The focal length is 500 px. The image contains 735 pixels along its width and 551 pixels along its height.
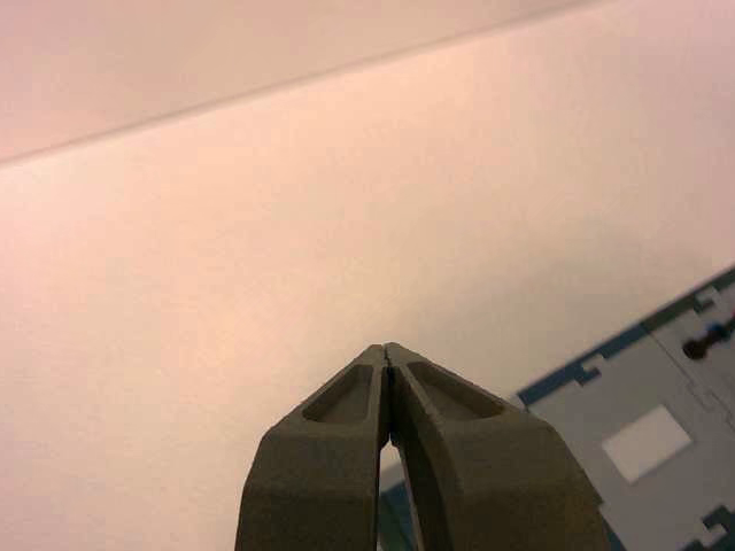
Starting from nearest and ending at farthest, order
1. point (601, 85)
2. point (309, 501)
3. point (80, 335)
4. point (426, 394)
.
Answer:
1. point (309, 501)
2. point (426, 394)
3. point (80, 335)
4. point (601, 85)

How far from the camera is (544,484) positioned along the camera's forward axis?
0.234 ft

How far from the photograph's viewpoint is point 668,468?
0.28m

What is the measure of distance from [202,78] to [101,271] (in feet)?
0.72

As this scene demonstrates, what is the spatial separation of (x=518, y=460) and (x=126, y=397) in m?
0.37

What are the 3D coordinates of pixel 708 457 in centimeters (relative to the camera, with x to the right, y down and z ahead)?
(19.3, 10.3, 28.5)

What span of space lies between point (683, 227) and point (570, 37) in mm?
271

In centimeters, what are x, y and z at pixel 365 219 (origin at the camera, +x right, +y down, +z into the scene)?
(-0.2, -5.1, 45.8)

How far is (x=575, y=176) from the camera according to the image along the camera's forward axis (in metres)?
0.49

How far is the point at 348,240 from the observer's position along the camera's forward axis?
447 mm

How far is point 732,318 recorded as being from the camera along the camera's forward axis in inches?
12.76

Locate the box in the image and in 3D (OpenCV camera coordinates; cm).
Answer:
[672, 392], at (18.3, 7.0, 30.3)

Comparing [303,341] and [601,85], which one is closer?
[303,341]

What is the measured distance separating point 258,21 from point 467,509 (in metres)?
0.50

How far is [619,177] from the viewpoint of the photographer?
1.599ft

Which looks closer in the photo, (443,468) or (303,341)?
(443,468)

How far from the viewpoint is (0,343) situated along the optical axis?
39.5cm

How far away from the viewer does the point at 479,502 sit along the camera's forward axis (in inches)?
2.75
